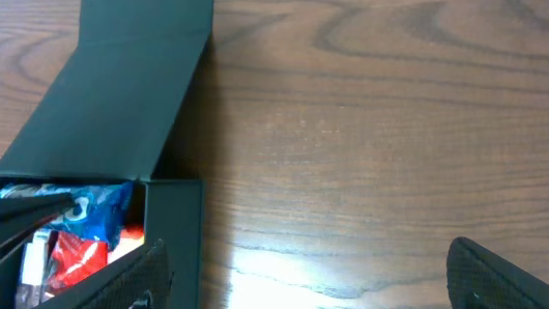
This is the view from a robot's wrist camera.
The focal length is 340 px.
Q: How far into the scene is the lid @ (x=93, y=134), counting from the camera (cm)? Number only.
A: 33
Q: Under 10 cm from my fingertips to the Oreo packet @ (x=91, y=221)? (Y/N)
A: N
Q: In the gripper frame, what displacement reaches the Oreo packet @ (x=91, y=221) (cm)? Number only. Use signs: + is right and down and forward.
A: -18, 10, 15
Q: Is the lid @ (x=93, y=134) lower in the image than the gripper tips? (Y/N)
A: N
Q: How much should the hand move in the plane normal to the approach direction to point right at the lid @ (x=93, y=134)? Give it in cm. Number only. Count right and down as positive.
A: -21, 6
